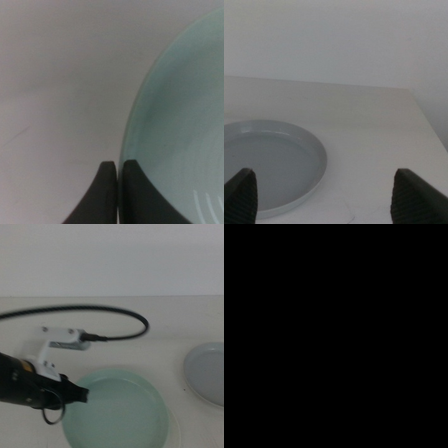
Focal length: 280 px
Q: Which way should I jog the tool to line it up with the grey bowl near [252, 163], left or right?
A: left
Q: how far in front of the tool tip is the grey bowl near [252, 163], along the approach
(in cm) Number only.
A: 24
